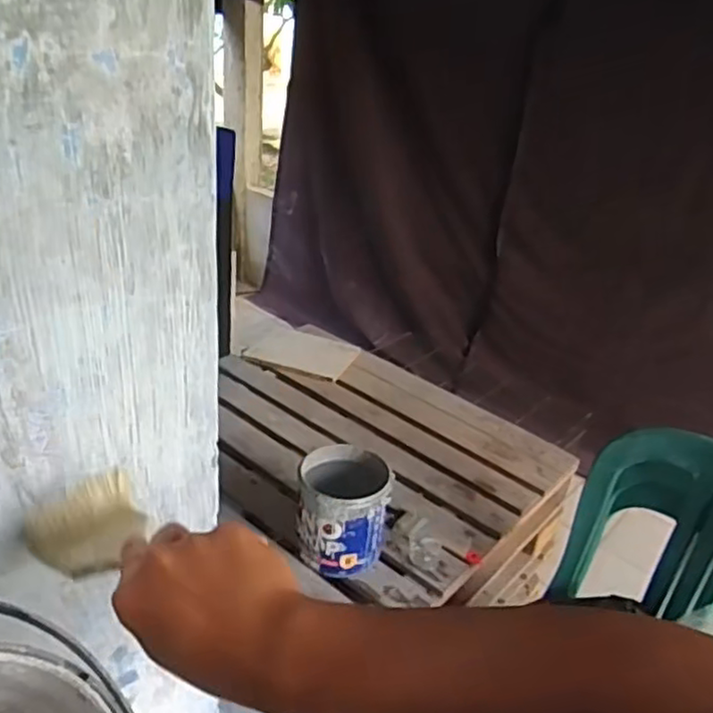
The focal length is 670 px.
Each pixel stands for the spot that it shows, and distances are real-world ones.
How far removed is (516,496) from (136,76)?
1.37 metres

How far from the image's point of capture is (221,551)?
0.39 metres

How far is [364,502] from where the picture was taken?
124.9 centimetres

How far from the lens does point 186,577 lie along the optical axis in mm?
379

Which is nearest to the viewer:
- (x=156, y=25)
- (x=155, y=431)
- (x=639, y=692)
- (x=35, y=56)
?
(x=639, y=692)

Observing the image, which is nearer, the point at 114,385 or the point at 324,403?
the point at 114,385

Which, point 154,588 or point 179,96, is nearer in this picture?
point 154,588

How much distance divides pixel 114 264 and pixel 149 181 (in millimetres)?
62

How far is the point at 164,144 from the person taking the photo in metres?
0.45

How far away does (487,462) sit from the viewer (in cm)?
170.1

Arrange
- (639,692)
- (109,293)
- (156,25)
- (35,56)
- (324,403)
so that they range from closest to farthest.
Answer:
1. (639,692)
2. (35,56)
3. (156,25)
4. (109,293)
5. (324,403)

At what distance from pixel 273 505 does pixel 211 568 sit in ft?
3.79

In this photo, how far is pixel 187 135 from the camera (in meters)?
0.46

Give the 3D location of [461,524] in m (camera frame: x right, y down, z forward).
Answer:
(0.233, 0.372, 1.482)

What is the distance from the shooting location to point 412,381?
6.589 ft

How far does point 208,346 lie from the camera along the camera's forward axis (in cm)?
54.8

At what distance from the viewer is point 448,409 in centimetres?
188.7

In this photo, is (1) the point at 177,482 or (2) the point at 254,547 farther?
(1) the point at 177,482

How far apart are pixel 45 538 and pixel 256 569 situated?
0.20m

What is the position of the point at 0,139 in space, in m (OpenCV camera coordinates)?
(-0.201, -0.122, 0.376)

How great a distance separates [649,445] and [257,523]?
0.82 m

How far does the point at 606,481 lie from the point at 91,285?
3.466 ft

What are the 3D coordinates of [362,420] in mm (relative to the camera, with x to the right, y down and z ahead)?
(16, 176, 1841)
